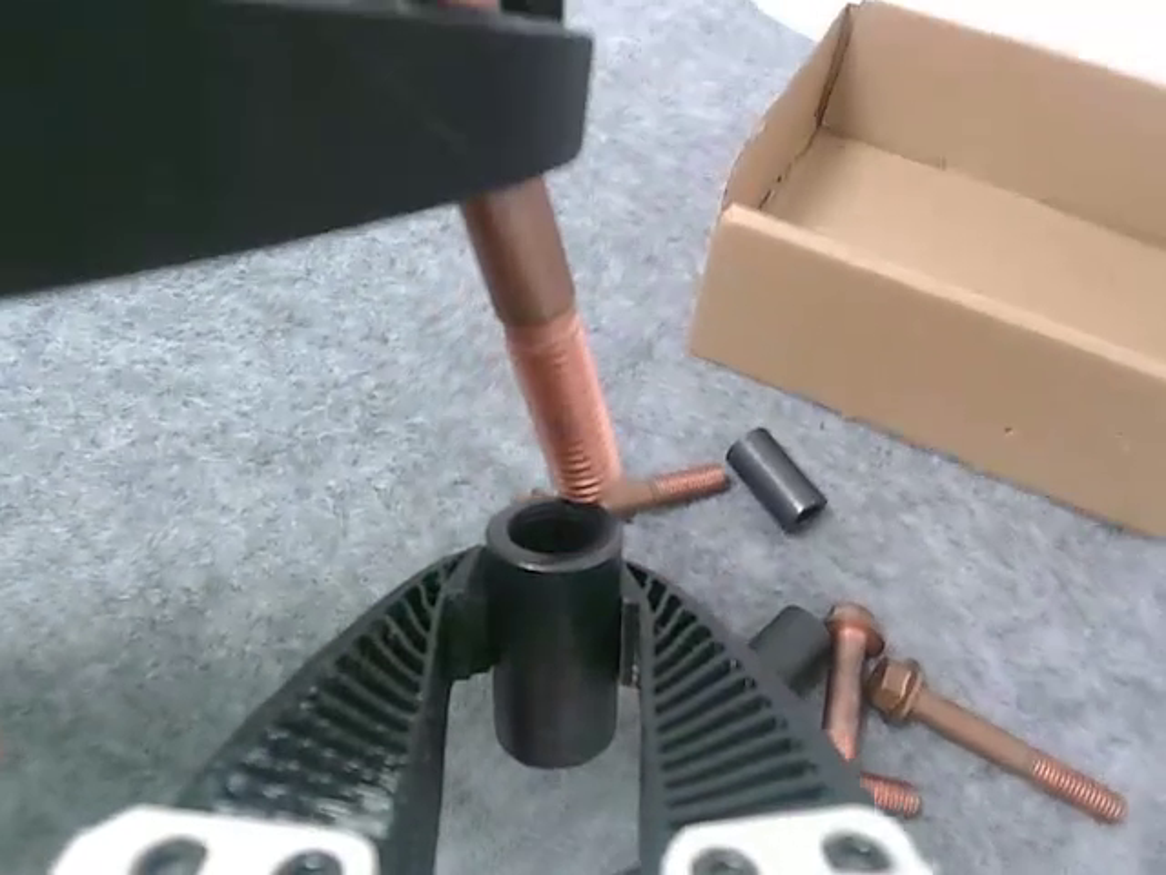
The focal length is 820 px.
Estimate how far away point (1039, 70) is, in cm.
36.0
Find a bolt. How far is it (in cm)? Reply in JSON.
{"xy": [543, 349], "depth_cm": 11.7}
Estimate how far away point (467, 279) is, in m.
0.337
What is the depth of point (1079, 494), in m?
0.282
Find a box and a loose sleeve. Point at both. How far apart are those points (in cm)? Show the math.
Box: pixel (911, 349), depth ~ 26.8 cm
Loose sleeve: pixel (775, 476), depth ~ 27.6 cm
Gap in the image plane ~ 6.0 cm
Depth gap = 27.6 - 26.8 = 0.8 cm
Straight-line distance = sqrt(gap in the image plane**2 + depth gap**2) = sqrt(6.0**2 + 0.8**2) = 6.1 cm
